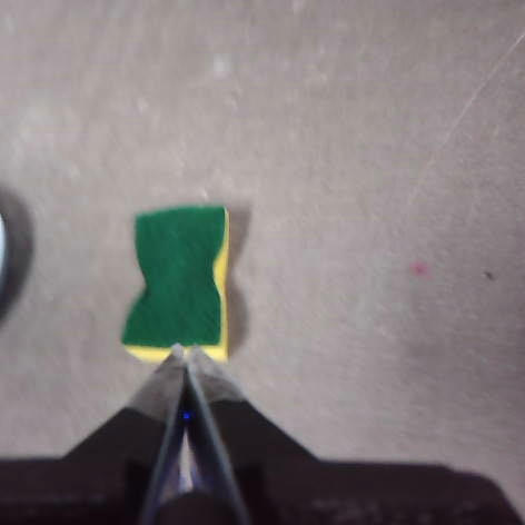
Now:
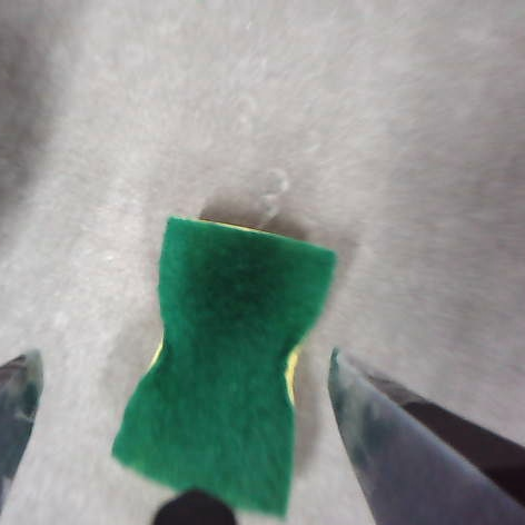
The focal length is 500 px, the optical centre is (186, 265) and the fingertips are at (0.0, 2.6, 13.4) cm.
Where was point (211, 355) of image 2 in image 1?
[167, 275]
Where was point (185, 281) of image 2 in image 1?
[147, 244]
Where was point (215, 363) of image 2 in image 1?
[170, 279]
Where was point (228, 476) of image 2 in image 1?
[185, 330]
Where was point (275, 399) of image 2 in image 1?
[205, 285]
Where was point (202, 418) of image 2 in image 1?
[167, 306]
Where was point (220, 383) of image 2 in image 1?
[174, 287]
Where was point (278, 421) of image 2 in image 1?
[208, 295]
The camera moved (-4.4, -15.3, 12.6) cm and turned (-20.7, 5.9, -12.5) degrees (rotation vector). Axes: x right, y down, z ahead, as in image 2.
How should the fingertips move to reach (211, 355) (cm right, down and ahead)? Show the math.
In image 1: (167, 275)
Lens distortion: small
Without the rotation = (167, 275) rotated by (20.7, -5.9, 12.5) degrees = (131, 77)
Shift in y = 77 - 355 = -278 px
Pixels from centre = 77 - 265 = -188 px
Depth = (focal length × move down - pixels from centre × move ahead) / shift = (500 × (-15.3) - (-188) × 12.6) / (-278) = (-7650 - (-2368.8)) / (-278) = -5281.2 / (-278) = 19.0 cm
Right of the camera = (x - centre x) × depth / focal length = (211 - 186) × 19.0 / 500 = 0.9 cm
Down from the camera = (y - centre y) × depth / focal length = (355 - 265) × 19.0 / 500 = 3.4 cm
Offset = (right, down, depth) - fingertips = (0.9, 3.4, 19.0) - (0.0, 2.6, 13.4) = (0.9, 0.8, 5.6) cm
Between the fingers? no
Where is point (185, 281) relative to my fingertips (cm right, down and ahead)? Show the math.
In image 1: (147, 244)
Lens distortion: small
Without the rotation = (147, 244) rotated by (20.7, -5.9, 12.5) degrees = (116, 36)
Shift in y = 36 - 281 = -245 px
Pixels from centre = 36 - 265 = -229 px
Depth = (focal length × move down - pixels from centre × move ahead) / shift = (500 × (-15.3) - (-229) × 12.6) / (-245) = (-7650 - (-2885.4)) / (-245) = -4764.6 / (-245) = 19.4 cm
Right of the camera = (x - centre x) × depth / focal length = (185 - 186) × 19.4 / 500 = 0.0 cm
Down from the camera = (y - centre y) × depth / focal length = (281 - 265) × 19.4 / 500 = 0.6 cm
Offset = (right, down, depth) - fingertips = (0.0, 0.6, 19.4) - (0.0, 2.6, 13.4) = (0.0, -2.0, 6.0) cm
Between the fingers? no
